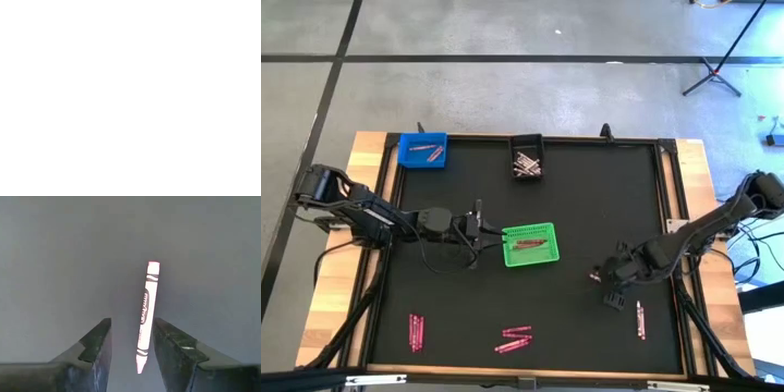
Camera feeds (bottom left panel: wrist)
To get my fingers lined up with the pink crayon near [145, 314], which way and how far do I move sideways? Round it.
Right 0.01 metres
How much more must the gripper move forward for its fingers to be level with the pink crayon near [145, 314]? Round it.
0.04 metres
